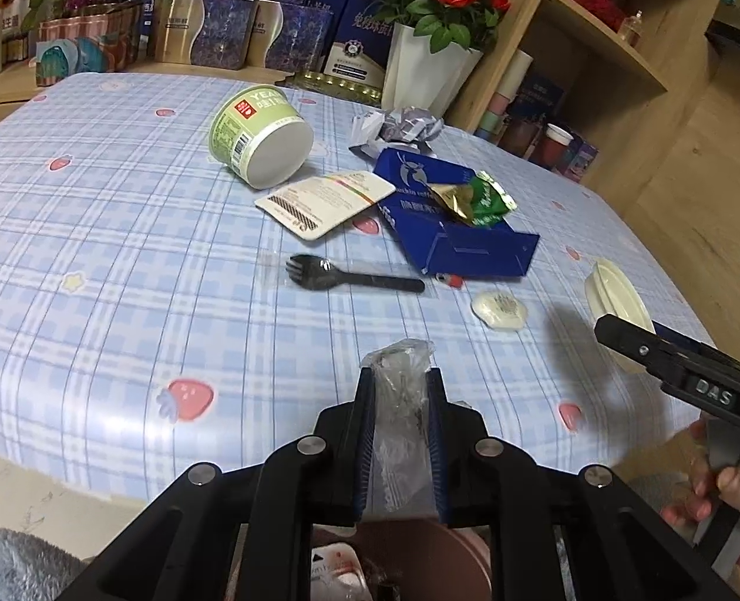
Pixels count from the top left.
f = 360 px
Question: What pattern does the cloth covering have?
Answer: It has a blue and white checked pattern dotted with small pictures such as strawberries.

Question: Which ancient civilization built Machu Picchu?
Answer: Machu Picchu was built by the Inca civilization.

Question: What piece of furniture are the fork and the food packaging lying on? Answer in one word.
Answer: Table

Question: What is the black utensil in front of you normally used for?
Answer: It is normally used for picking up and eating food.

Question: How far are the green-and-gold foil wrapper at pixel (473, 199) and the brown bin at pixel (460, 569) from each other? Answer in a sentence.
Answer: The segment joining the green-and-gold foil wrapper at pixel (473, 199) and the brown bin at pixel (460, 569) has a length of 39.0 centimetres.

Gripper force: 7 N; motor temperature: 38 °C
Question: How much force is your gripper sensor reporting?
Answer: It reads 7 N.

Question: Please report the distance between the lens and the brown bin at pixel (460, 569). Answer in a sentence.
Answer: Along the camera's viewing axis, the brown bin at pixel (460, 569) is 30.2 centimetres out.

